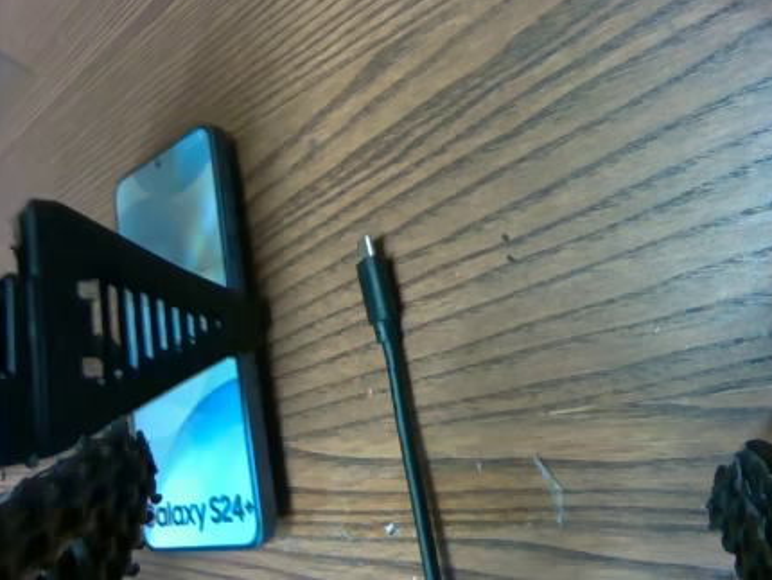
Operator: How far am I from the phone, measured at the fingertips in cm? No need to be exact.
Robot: ~18 centimeters
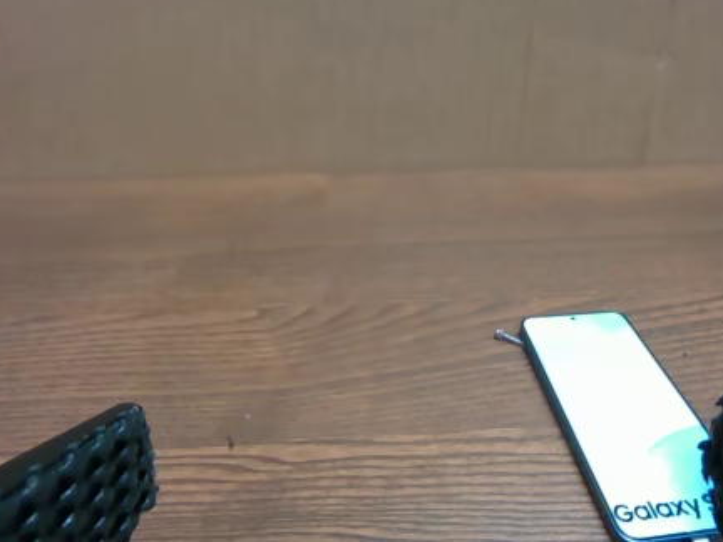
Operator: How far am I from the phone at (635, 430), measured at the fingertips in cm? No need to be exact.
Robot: ~24 centimeters
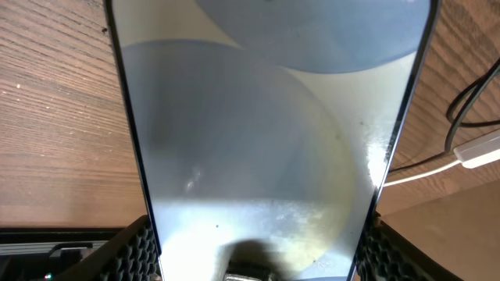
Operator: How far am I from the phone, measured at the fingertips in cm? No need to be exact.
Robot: ~6 centimeters
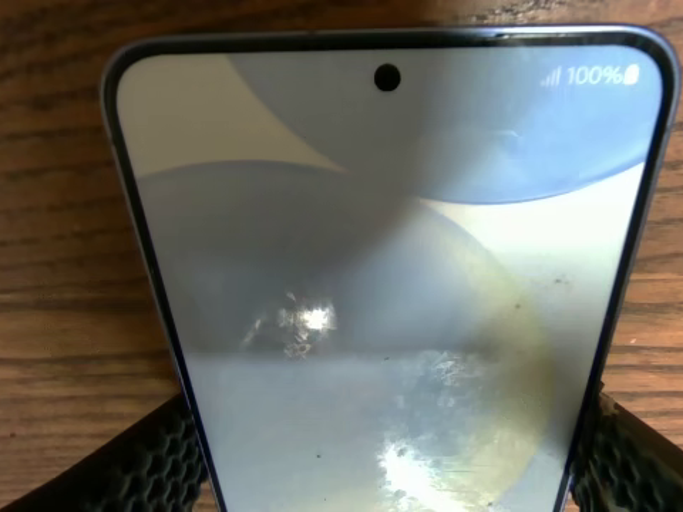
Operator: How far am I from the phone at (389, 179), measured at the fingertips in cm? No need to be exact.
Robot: ~5 centimeters
